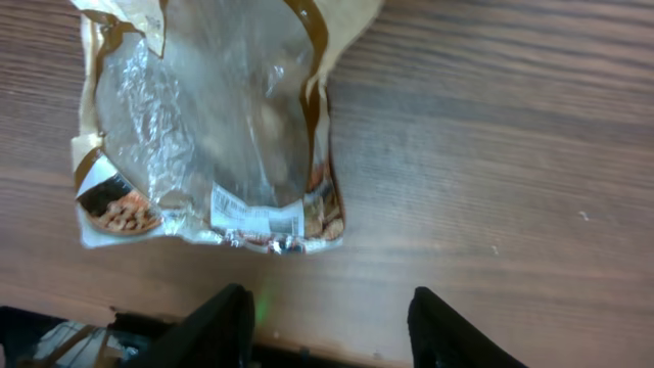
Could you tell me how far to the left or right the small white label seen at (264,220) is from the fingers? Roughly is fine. 3 cm to the left.
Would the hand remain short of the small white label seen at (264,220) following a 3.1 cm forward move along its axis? Yes.
